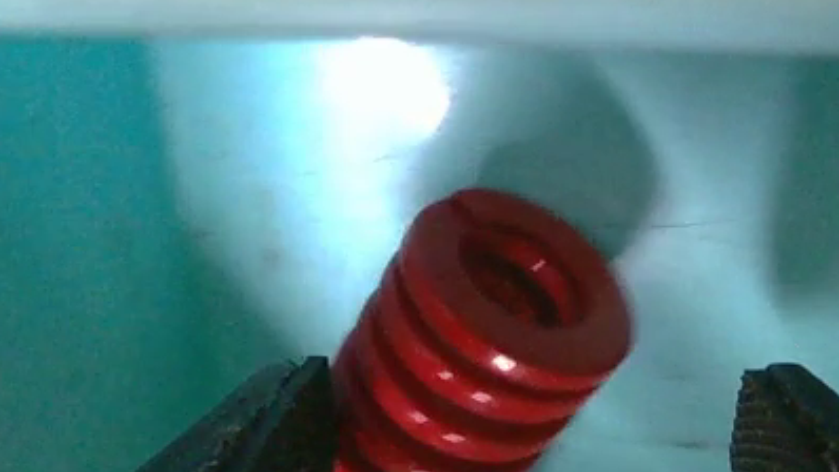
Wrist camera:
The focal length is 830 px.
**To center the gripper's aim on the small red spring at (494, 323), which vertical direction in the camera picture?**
Up.

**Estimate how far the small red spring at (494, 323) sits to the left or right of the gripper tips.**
0.2 in left.

